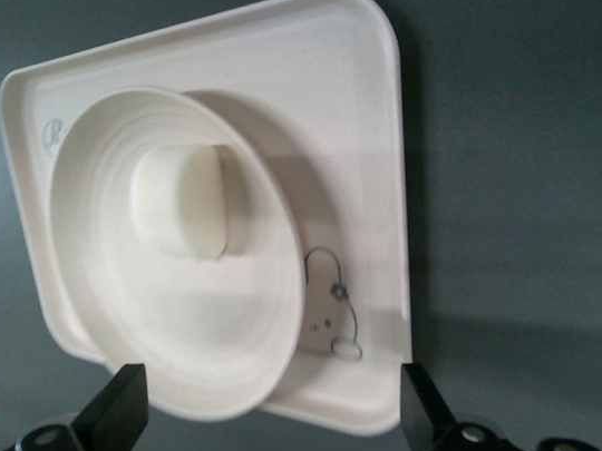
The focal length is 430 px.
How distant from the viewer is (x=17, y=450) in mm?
100

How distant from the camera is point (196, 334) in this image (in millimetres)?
281

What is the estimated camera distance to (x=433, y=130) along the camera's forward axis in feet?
0.620

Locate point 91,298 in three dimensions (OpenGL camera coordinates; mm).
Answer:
(-156, -55, -318)

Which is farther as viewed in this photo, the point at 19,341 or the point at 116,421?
the point at 19,341

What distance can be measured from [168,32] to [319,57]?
0.091 meters

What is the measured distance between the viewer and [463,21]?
0.573 feet

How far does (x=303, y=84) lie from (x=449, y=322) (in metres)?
0.134

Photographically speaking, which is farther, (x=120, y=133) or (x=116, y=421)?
(x=120, y=133)

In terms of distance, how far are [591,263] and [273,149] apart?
0.150 m

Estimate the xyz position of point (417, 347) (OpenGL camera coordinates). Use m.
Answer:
(0.058, -0.061, -0.216)

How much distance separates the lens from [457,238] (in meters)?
0.194

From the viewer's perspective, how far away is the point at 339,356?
0.765ft

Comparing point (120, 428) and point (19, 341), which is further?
point (19, 341)

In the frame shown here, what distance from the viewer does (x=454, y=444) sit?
10.0 centimetres

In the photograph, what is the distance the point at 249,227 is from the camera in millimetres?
241

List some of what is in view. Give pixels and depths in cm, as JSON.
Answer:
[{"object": "bun", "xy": [182, 201], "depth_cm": 21.4}]

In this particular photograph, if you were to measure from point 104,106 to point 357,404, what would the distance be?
0.223 m
